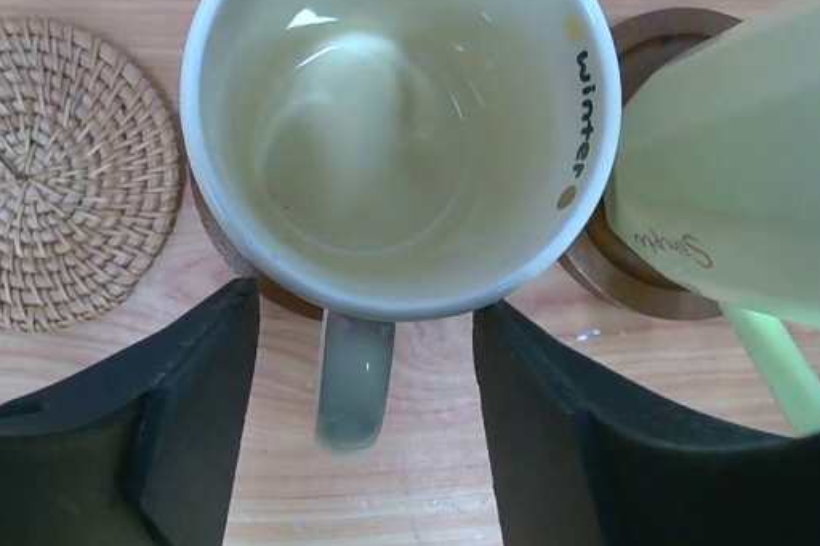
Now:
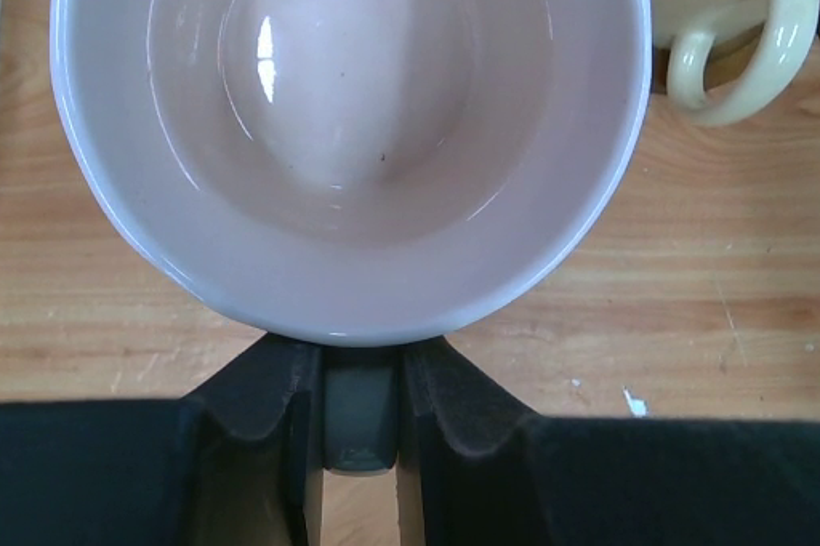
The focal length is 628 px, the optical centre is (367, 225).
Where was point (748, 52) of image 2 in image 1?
hidden
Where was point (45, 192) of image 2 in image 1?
out of view
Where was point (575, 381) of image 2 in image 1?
out of view
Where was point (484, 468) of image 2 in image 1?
on the gripper
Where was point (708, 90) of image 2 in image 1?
hidden
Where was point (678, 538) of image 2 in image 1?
on the gripper
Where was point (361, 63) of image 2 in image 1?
out of view
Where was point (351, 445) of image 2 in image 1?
moved
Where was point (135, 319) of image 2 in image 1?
out of view
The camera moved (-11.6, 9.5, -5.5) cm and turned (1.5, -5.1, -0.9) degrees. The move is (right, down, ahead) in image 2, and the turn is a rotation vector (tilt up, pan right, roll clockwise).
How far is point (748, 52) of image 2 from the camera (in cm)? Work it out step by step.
Match in image 1: hidden, so can't triangulate
Depth ≈ 25.7 cm
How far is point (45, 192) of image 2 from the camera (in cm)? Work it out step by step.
Match in image 1: out of view, so can't triangulate
Depth ≈ 26.4 cm
